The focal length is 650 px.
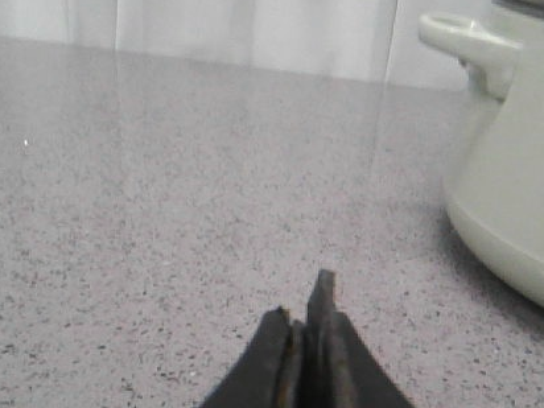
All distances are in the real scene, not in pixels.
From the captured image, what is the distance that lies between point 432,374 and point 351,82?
1.791ft

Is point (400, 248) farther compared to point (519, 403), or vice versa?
point (400, 248)

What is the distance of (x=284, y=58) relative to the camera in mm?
778

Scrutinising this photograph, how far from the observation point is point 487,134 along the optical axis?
0.30 meters

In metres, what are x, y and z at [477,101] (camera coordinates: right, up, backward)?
(0.101, 0.051, -0.314)

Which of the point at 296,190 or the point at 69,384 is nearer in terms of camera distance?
the point at 69,384

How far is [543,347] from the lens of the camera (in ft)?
0.92

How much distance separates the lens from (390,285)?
1.050 feet

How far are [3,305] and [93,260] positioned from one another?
5.1cm

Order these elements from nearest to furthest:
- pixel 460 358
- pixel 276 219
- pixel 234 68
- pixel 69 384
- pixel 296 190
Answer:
pixel 69 384 < pixel 460 358 < pixel 276 219 < pixel 296 190 < pixel 234 68

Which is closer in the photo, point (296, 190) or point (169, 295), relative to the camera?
point (169, 295)

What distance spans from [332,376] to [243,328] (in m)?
0.18

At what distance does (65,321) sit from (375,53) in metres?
0.57

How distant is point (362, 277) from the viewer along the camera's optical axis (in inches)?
12.81

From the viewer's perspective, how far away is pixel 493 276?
1.106 ft

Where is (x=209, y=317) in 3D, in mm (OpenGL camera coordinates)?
(-27, -49, -283)

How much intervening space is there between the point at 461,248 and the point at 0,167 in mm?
290

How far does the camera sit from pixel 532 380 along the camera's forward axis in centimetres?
25.7

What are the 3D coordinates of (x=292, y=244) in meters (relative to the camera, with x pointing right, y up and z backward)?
(0.011, -0.022, -0.354)

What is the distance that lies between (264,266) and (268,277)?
0.01 metres

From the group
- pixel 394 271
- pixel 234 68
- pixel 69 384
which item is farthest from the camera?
pixel 234 68

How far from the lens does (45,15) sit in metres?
0.78

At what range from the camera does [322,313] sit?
120 millimetres
